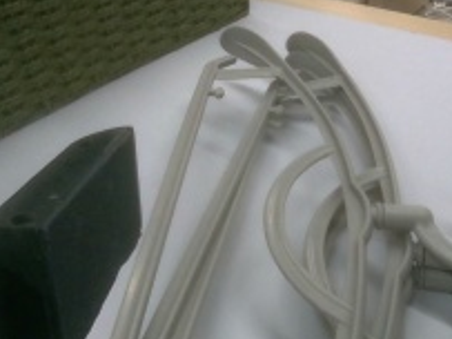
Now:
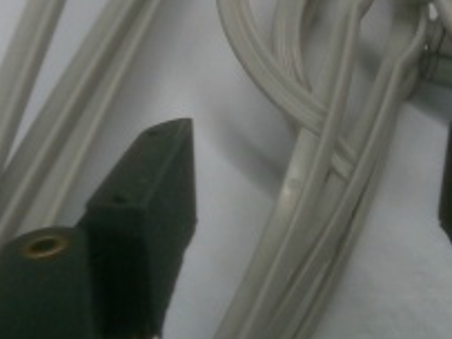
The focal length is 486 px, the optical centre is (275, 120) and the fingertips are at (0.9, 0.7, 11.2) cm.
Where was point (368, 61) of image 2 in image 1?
[374, 277]
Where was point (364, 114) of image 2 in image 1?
[379, 313]
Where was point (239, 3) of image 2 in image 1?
[282, 240]
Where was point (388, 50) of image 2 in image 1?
[388, 266]
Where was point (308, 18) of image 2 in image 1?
[327, 250]
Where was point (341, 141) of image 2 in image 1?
[367, 335]
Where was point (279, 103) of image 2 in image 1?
[319, 306]
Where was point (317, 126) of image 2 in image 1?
[349, 320]
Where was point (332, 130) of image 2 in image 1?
[360, 326]
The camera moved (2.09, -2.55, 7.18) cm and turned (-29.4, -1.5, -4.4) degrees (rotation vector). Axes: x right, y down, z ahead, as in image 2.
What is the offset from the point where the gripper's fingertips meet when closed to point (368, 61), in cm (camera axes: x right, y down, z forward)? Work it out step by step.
Same point in image 1: (374, 277)
Lens distortion: small
With the camera's turn undone = (374, 277) rotated by (29.4, 1.5, 4.4) degrees = (382, 29)
Parallax in y = 29 - 61 = -32 px
Pixels from centre = 29 - 120 = -91 px
Depth = (focal length * move down - pixels from centre * move ahead) / parallax = (486 * (-2.55) - (-91) * 7.18) / (-32) = (-1239.3 - (-653.38)) / (-32) = -585.92 / (-32) = 18.3 cm
Right of the camera = (x - centre x) * depth / focal length = (368 - 275) * 18.3 / 486 = 3.5 cm
Down from the camera = (y - centre y) * depth / focal length = (61 - 120) * 18.3 / 486 = -2.2 cm
Offset = (right, down, depth) - fingertips = (3.5, -2.2, 18.3) - (0.9, 0.7, 11.2) = (2.6, -2.9, 7.1) cm
Between the fingers? no
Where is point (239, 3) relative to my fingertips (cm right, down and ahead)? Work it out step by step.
Same point in image 1: (282, 240)
Lens distortion: small
With the camera's turn undone = (282, 240) rotated by (29.4, 1.5, 4.4) degrees = (296, -14)
Parallax in x = 296 - 239 = 57 px
Pixels from centre = 296 - 275 = 21 px
Depth = (focal length * move right - pixels from centre * move ahead) / parallax = (486 * 2.09 - 21 * 7.18) / 57 = (1015.74 - 150.78) / 57 = 864.96 / 57 = 15.2 cm
Right of the camera = (x - centre x) * depth / focal length = (239 - 275) * 15.2 / 486 = -1.1 cm
Down from the camera = (y - centre y) * depth / focal length = (3 - 120) * 15.2 / 486 = -3.7 cm
Offset = (right, down, depth) - fingertips = (-1.1, -3.7, 15.2) - (0.9, 0.7, 11.2) = (-2.0, -4.4, 4.0) cm
Between the fingers? no
